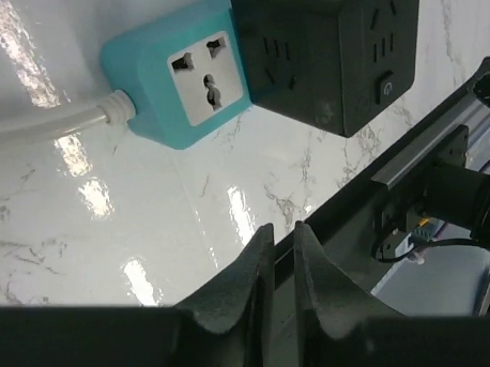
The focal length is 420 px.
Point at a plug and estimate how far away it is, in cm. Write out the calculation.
Pixel: (178, 66)
Endpoints: (161, 18), (210, 131)
Size in the image = √((210 − 161)² + (131 − 18)²) = 123 px
True size ≈ 5.4 cm
Distance from the camera = focal length × true size / size in the image = 420 × 5.4 / 123 = 18.4 cm
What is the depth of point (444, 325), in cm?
3.4
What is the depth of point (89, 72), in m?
0.18
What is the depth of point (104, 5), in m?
0.18
